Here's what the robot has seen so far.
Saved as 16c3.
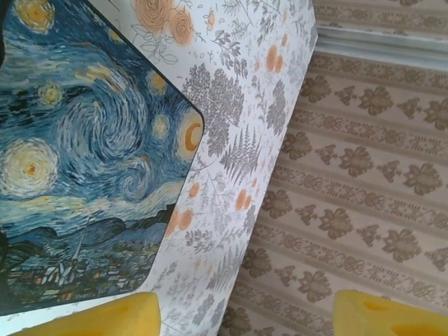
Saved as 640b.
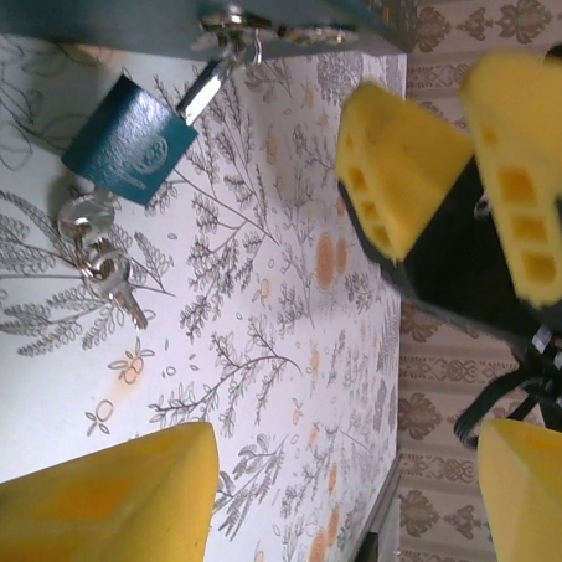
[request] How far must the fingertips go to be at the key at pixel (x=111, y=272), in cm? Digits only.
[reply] 8.3
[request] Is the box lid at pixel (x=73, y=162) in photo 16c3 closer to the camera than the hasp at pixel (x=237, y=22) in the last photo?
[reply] No
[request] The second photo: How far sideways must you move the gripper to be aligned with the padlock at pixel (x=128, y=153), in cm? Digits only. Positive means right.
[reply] -5.1
